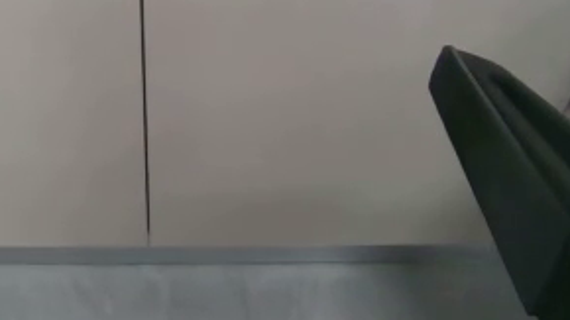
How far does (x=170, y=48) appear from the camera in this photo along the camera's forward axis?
21.52 inches

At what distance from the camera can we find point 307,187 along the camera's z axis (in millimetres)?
733

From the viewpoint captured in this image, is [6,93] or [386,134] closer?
[6,93]

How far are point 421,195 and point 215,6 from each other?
0.362 metres

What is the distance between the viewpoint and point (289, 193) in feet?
2.412

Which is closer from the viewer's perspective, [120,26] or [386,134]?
[120,26]

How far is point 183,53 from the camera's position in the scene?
0.553 m

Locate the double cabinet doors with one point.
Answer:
(350, 36)

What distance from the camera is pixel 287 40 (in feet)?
1.844

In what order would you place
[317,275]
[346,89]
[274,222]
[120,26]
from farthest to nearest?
1. [317,275]
2. [274,222]
3. [346,89]
4. [120,26]

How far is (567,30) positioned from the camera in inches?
23.95

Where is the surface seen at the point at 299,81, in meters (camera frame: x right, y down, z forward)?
(0.011, -0.074, 0.604)

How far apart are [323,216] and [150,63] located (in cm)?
31.5

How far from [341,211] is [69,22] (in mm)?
400

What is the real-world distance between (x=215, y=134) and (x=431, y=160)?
237mm

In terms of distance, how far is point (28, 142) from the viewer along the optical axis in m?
0.606

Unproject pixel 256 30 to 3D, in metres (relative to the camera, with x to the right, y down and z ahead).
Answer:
(-0.025, -0.112, 0.548)

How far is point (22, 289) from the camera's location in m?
0.840
